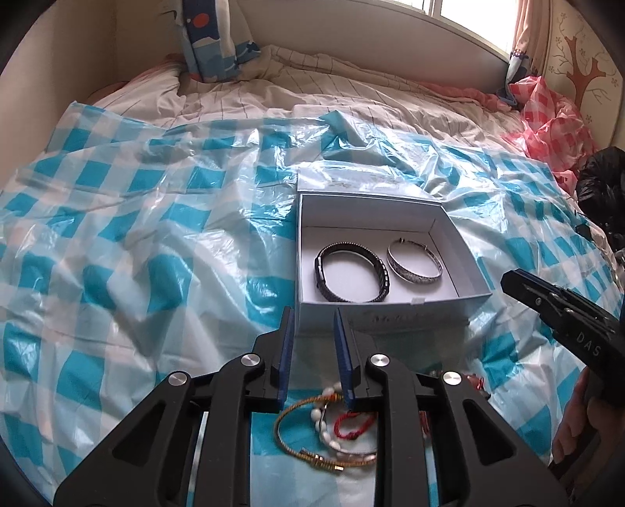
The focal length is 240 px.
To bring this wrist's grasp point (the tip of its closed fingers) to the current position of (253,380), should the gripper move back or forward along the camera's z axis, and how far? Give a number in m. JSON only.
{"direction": "back", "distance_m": 0.060}

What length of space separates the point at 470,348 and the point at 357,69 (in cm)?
97.2

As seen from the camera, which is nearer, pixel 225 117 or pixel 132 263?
pixel 132 263

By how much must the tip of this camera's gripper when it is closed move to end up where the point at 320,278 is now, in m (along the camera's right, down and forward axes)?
(0.010, -0.012, 0.091)

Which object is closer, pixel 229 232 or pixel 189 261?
pixel 189 261

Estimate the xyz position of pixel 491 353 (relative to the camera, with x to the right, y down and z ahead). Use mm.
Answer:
(191, 105, 185)

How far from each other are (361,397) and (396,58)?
1.158m

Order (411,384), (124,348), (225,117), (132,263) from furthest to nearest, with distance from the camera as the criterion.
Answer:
(225,117)
(132,263)
(124,348)
(411,384)

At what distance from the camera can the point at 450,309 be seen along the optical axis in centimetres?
18.3

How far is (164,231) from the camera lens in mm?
215

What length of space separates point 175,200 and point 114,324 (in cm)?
18.5

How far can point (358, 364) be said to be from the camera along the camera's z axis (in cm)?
7.7

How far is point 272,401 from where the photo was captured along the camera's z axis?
0.064m

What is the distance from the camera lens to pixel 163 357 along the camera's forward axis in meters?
0.144

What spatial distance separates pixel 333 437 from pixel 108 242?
32.0 centimetres

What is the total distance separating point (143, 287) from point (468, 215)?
0.430 meters

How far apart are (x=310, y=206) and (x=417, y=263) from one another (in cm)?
13.8

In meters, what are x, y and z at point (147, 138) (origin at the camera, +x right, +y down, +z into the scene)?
(-0.323, -0.230, 0.356)

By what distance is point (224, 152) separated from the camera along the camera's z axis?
38.7cm

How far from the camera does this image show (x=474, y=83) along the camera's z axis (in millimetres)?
778

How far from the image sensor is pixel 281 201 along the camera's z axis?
30.6cm

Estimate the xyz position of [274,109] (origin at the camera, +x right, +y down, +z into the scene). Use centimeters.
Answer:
(-8.9, -35.4, 50.9)

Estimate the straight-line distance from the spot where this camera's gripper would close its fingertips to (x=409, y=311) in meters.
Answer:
0.091

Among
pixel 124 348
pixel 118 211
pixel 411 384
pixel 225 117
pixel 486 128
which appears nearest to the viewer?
pixel 411 384

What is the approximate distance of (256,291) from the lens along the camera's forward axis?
0.701ft

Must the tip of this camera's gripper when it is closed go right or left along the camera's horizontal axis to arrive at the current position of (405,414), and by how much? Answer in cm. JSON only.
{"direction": "right", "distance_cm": 2.6}
